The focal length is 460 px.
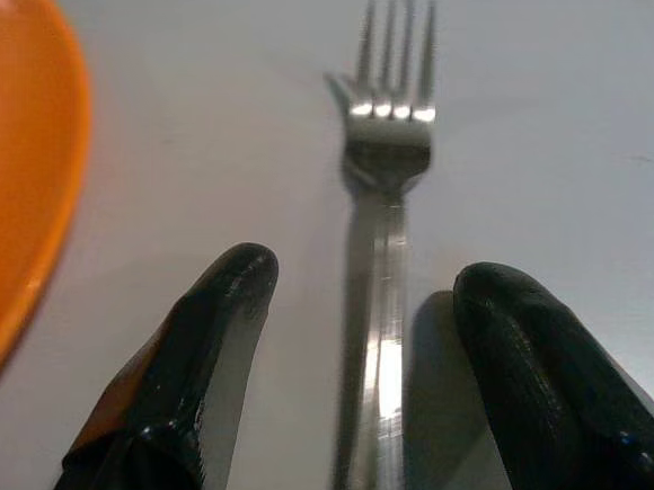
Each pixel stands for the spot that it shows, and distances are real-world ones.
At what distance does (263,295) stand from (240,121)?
0.065 metres

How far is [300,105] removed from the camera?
140 millimetres

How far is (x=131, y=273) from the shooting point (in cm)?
10.9

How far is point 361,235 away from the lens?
116 millimetres

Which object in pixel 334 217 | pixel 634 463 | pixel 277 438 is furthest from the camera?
pixel 334 217

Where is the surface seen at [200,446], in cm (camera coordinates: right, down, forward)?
(-1.7, 2.7, 6.1)

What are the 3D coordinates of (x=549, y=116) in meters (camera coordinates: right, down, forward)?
(0.067, -0.039, 0.137)

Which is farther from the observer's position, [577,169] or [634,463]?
[577,169]

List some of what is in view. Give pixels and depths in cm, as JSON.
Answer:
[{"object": "fork", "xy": [389, 197], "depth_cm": 12.0}]

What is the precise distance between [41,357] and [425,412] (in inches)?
3.14

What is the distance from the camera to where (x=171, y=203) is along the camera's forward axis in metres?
0.122

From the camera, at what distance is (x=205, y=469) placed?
64 mm

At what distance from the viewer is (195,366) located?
64mm

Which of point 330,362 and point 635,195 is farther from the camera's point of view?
point 635,195

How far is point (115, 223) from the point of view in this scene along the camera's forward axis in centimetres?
11.6

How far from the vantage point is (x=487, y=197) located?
12.0 centimetres

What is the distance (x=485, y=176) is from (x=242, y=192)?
6.6 centimetres

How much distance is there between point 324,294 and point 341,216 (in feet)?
0.074
